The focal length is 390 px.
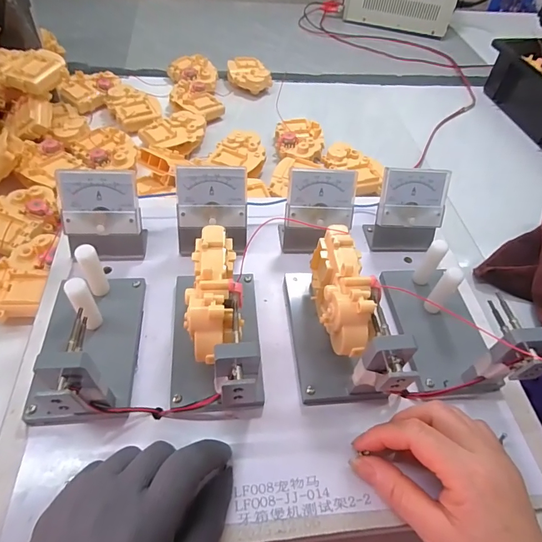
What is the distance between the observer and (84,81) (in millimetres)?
616

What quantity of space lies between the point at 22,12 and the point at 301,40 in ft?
1.871

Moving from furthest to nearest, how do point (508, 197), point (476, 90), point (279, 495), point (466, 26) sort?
point (466, 26) → point (476, 90) → point (508, 197) → point (279, 495)

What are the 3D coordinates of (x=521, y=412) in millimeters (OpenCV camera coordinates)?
(199, 112, 310)

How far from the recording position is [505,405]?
0.312 meters

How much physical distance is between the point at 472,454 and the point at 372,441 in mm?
61

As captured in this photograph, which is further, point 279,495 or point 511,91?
point 511,91

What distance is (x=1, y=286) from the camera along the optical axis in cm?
37.2

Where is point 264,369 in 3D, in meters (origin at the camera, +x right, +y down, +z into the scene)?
(-0.006, 0.078, 0.311)

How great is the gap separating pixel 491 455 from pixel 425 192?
235 mm

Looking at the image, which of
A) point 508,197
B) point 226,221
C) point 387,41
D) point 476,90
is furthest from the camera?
point 387,41

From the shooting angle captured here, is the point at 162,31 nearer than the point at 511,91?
No

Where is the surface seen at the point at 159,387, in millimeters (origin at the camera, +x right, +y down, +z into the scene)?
(-85, 89, 298)

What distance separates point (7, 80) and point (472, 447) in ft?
2.061

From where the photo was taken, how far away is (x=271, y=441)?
27.9 cm

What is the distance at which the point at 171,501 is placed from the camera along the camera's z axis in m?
0.210

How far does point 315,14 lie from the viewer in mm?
951

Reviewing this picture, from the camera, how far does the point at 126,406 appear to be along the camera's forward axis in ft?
0.914

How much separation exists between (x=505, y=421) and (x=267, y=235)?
0.262m

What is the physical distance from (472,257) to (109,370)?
1.468 ft

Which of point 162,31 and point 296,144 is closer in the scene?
point 296,144

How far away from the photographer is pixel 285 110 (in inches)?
26.59

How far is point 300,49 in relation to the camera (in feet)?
2.766
